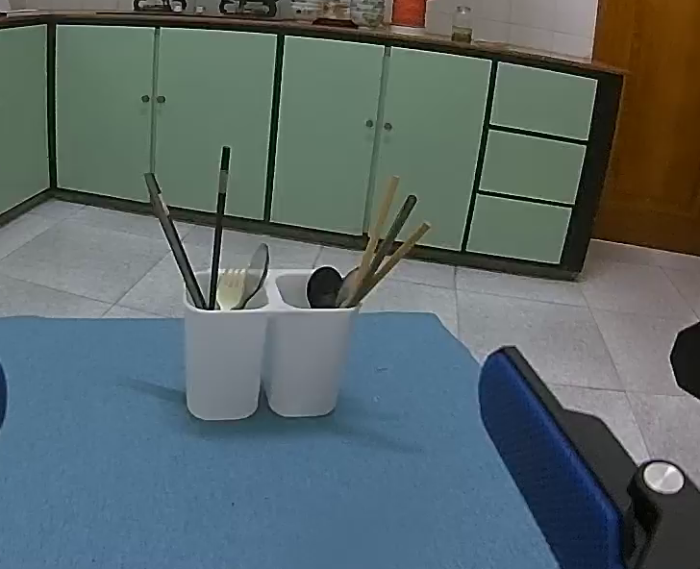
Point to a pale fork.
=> (232, 286)
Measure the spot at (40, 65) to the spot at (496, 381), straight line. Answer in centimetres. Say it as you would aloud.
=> Two hundred thirty-seven centimetres.
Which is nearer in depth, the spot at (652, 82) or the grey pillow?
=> No grey pillow in this image.
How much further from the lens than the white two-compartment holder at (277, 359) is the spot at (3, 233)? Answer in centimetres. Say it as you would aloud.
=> One hundred thirty-nine centimetres.
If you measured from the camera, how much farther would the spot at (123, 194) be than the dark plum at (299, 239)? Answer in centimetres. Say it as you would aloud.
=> No dark plum in view.
